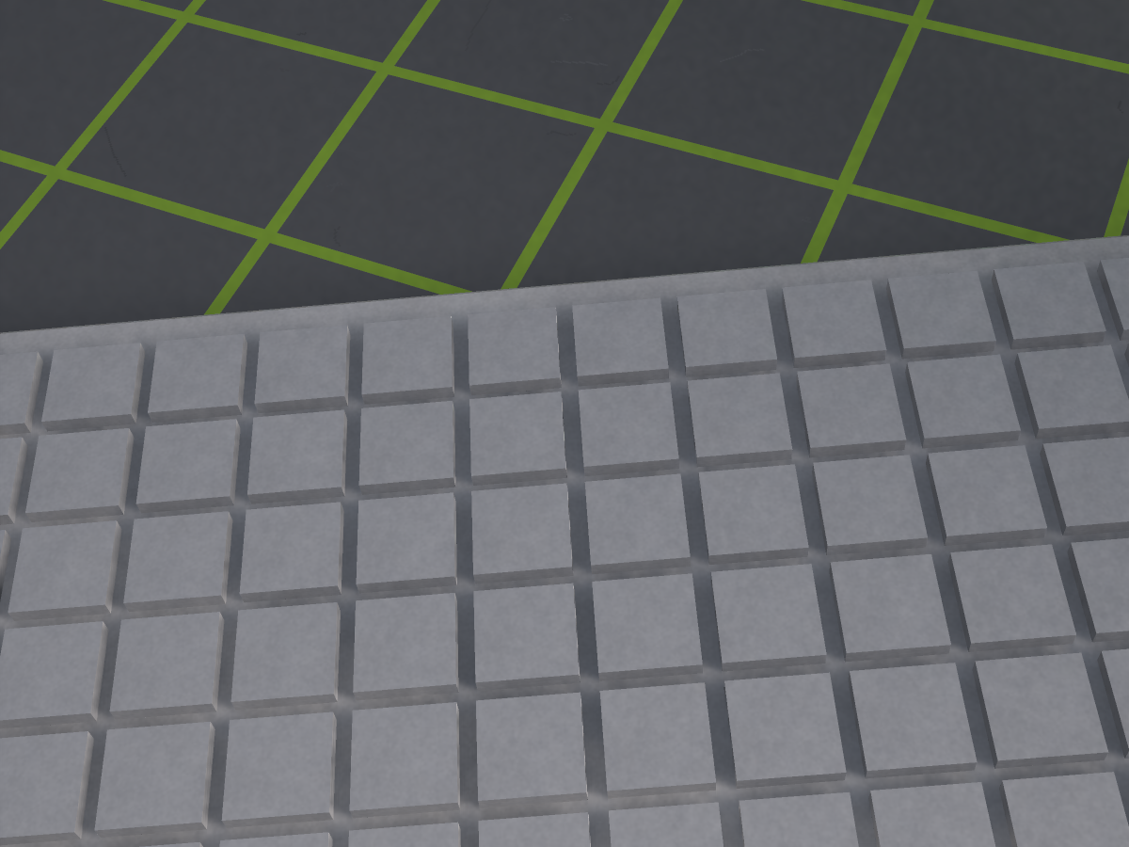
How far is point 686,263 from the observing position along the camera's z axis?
0.996ft

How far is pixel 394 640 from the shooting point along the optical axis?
24.1 centimetres

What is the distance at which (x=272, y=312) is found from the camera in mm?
286

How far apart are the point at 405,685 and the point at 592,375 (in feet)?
0.214

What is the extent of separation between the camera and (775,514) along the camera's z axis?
0.250 meters

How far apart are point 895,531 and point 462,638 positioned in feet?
0.234

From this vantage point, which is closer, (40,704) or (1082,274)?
(40,704)

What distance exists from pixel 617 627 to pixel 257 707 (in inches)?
2.27

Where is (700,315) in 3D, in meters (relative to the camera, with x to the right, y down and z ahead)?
(0.024, -0.019, 0.274)

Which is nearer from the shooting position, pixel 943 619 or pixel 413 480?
pixel 943 619

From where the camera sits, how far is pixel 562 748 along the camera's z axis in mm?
229

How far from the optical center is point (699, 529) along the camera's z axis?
0.252m

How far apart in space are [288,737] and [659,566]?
64 mm

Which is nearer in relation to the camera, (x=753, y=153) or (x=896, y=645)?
(x=896, y=645)

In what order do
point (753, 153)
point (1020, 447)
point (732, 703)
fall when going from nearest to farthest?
point (732, 703) → point (1020, 447) → point (753, 153)

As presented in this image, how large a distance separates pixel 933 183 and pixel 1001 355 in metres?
0.057

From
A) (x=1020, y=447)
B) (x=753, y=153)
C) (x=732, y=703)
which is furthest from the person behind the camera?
(x=753, y=153)

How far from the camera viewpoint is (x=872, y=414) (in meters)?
0.259

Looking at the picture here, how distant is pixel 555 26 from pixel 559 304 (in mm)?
93

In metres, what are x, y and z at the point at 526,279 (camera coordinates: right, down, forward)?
(-0.008, -0.029, 0.304)

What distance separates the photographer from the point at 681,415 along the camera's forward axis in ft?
0.872

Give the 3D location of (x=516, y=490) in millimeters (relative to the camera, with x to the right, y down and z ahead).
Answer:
(-8, 11, 256)

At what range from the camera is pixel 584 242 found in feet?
1.013
